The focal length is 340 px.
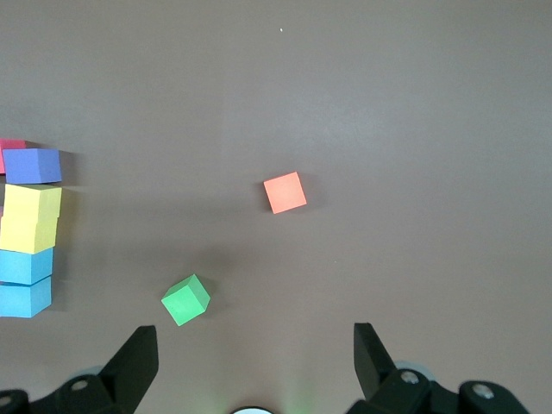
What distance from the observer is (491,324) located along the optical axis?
702mm

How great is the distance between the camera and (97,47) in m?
0.606

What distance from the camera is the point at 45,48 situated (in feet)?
1.982

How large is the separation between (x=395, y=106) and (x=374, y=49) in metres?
0.111

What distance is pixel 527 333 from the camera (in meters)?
0.705

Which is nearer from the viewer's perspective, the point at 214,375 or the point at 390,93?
the point at 390,93

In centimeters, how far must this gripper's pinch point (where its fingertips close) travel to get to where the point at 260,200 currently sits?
49.7

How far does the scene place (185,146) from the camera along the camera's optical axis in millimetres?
635

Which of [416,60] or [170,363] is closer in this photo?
[416,60]

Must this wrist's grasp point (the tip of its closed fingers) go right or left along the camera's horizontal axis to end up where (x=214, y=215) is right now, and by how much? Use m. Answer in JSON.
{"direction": "left", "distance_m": 0.114}

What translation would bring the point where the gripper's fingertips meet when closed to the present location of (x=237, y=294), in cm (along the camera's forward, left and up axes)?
(51.9, 7.2, -11.6)

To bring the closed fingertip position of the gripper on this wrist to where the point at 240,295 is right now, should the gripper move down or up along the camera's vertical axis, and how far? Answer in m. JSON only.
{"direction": "down", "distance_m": 0.118}

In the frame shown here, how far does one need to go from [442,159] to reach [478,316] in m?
0.345

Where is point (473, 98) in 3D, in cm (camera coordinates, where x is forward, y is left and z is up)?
(63.0, -37.3, 20.9)

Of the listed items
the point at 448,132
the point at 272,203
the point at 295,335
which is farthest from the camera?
the point at 295,335

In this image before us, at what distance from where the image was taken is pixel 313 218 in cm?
66.2

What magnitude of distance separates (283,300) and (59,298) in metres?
0.461

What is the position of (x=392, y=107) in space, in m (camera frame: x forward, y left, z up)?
(0.631, -0.218, 0.192)

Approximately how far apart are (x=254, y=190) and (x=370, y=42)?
34.9cm

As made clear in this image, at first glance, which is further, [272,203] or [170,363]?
[170,363]

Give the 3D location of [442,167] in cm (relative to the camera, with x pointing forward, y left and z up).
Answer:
(65.0, -32.1, 8.0)

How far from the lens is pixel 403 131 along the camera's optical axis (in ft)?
2.094

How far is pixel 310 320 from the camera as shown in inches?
27.33

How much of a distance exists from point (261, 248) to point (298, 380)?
30.5cm

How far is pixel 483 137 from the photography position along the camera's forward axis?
2.105ft

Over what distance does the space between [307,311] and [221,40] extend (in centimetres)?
55.5

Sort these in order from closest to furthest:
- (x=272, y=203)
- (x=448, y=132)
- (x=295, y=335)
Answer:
(x=272, y=203) → (x=448, y=132) → (x=295, y=335)
